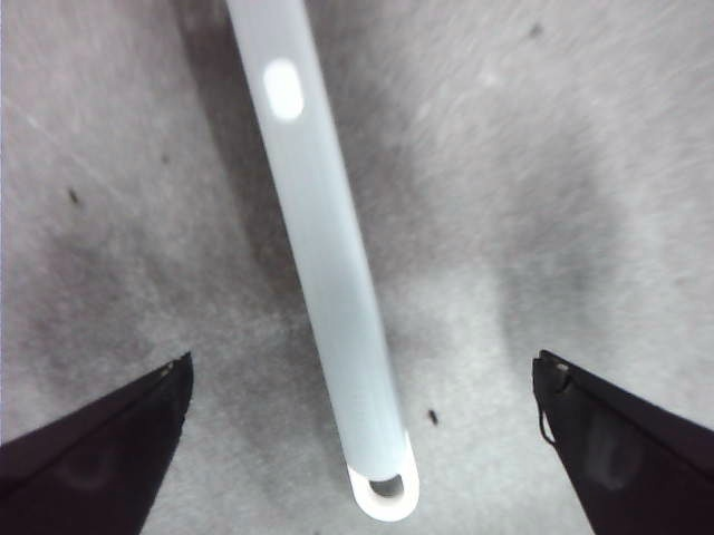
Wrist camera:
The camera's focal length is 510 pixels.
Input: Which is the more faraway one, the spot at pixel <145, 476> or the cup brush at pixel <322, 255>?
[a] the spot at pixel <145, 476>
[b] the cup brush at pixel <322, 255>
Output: [b]
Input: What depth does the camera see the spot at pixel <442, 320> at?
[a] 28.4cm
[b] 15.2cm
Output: [b]
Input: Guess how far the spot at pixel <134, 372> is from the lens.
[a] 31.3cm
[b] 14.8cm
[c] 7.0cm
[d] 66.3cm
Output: [b]
